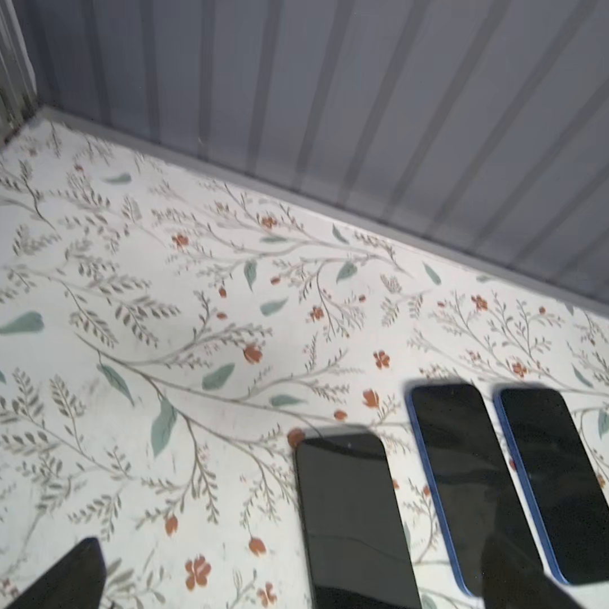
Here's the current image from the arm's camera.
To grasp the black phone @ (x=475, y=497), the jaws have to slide right.
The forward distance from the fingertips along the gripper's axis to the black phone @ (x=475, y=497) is 146 millimetres.
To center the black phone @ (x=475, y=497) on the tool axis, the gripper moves 144 millimetres right and 145 millimetres down.
